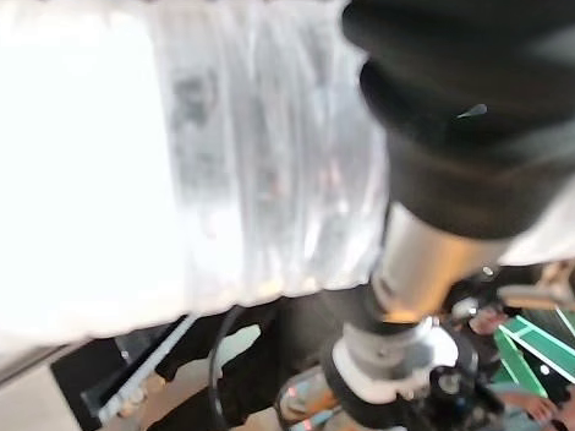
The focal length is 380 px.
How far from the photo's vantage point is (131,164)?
2.82 inches

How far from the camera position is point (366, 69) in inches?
2.43

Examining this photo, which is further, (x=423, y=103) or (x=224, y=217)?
(x=224, y=217)

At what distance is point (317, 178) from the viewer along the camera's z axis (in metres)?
0.08

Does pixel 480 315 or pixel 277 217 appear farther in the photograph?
pixel 480 315

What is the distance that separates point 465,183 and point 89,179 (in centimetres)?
6.6

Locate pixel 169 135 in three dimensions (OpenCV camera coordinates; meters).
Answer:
(-0.022, -0.015, 0.072)

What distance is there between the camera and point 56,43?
0.07m

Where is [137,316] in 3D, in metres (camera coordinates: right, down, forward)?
(-0.035, 0.024, 0.089)

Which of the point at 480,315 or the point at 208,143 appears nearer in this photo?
the point at 208,143

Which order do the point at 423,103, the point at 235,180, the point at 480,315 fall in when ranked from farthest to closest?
the point at 480,315
the point at 235,180
the point at 423,103

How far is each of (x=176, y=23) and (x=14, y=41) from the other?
2.8cm

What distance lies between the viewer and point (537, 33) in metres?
0.04

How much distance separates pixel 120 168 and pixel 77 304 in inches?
1.48

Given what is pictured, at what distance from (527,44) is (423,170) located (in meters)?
0.02

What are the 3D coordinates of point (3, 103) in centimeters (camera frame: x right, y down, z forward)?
(-4.9, -1.9, 6.5)

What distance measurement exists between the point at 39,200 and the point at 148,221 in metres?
0.02

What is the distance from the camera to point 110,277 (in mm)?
87

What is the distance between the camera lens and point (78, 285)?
0.09 metres

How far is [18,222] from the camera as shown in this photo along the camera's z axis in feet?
0.24

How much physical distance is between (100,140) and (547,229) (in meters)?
0.12

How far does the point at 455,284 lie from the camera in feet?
0.31

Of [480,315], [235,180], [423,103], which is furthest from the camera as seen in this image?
[480,315]
